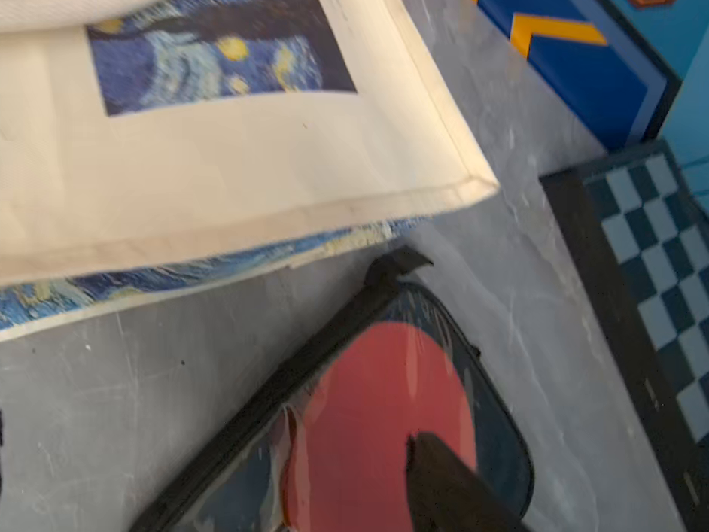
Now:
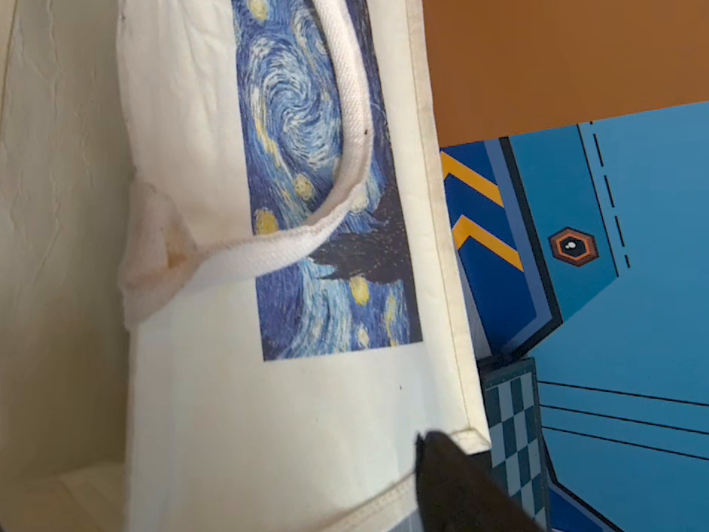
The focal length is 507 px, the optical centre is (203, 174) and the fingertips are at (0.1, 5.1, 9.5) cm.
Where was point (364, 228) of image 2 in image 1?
out of view
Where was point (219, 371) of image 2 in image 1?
[37, 120]
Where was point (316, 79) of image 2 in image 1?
out of view
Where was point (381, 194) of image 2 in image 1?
out of view
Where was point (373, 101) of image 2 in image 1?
out of view
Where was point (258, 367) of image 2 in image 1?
[100, 122]
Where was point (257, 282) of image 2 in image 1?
[94, 58]
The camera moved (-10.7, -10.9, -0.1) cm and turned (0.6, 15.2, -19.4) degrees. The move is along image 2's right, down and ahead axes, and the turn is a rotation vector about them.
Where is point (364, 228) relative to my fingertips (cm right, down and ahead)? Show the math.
In image 1: out of view, so can't triangulate
Depth by eye ≈ 27.2 cm
Right of the camera ≈ 8.6 cm
Down from the camera ≈ 2.7 cm
Offset = (right, down, depth) - fingertips = (8.6, 2.7, 27.2) - (0.1, 5.1, 9.5) = (8.5, -2.4, 17.7) cm
Between the fingers? no
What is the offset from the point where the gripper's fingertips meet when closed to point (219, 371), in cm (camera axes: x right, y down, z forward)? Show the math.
In image 1: (37, 120)
Lens distortion: small
Corrected for the turn = (37, 120) rotated by (-0.6, -15.2, 19.4) degrees = (-95, 35)
Disparity in y = 35 - 371 = -336 px
Pixels from centre = 35 - 174 = -139 px
Depth = (focal length × move down - pixels from centre × move ahead) / disparity = (507 × (-10.9) - (-139) × (-0.1)) / (-336) = (-5526.3 - 13.9) / (-336) = -5540.2 / (-336) = 16.5 cm
Right of the camera ≈ 0.5 cm
Down from the camera ≈ 6.0 cm
Offset = (right, down, depth) - fingertips = (0.5, 6.0, 16.5) - (0.1, 5.1, 9.5) = (0.4, 0.9, 7.0) cm
Between the fingers? no
